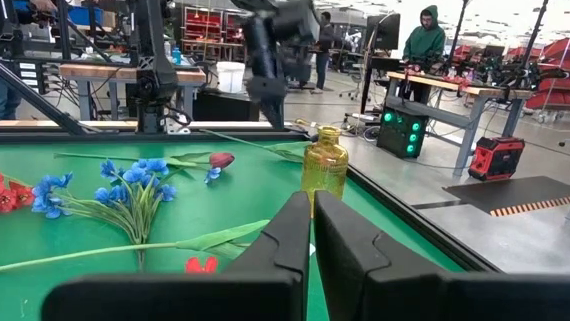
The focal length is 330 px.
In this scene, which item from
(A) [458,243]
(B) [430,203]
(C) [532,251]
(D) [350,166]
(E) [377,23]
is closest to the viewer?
(A) [458,243]

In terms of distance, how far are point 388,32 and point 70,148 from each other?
3.870m

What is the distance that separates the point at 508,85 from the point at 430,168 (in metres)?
0.994

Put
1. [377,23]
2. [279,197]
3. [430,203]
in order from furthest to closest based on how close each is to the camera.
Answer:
1. [377,23]
2. [430,203]
3. [279,197]

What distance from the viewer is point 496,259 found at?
194.9 cm

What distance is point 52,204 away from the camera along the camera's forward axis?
396 mm

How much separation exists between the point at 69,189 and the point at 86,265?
0.641 feet

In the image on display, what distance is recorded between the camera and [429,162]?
3460 mm

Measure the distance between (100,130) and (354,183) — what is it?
57.2cm

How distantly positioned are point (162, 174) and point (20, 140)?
36.2cm

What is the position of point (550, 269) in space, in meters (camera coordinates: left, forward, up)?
(-1.546, 1.925, -0.635)

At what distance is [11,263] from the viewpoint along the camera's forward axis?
322mm

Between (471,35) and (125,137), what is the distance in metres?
4.015

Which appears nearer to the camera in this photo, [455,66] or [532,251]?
[532,251]

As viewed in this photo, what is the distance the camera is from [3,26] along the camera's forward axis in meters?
1.744

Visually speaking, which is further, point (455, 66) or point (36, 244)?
point (455, 66)

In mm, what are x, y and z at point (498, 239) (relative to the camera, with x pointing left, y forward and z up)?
(-1402, 2158, -518)

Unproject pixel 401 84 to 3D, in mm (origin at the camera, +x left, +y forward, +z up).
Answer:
(-1323, 3688, 868)

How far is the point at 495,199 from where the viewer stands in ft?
9.001

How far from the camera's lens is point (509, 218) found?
2463mm

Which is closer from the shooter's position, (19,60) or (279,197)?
(279,197)

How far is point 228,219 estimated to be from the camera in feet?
1.473

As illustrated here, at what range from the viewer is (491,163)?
2.950 metres
